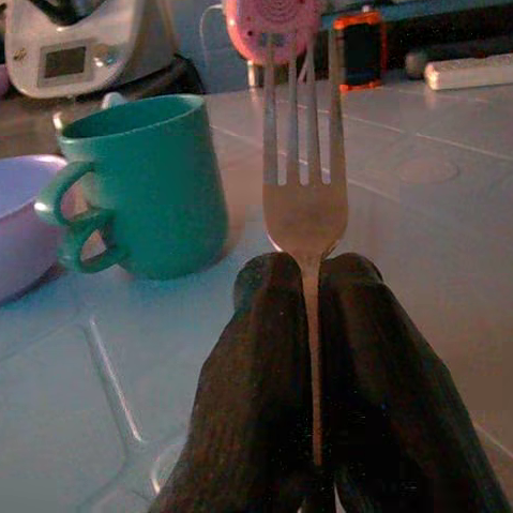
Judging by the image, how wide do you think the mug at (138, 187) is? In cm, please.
9.1
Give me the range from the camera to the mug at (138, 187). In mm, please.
213
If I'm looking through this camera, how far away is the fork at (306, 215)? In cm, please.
11.5
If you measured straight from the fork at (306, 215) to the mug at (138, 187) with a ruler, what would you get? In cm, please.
12.4
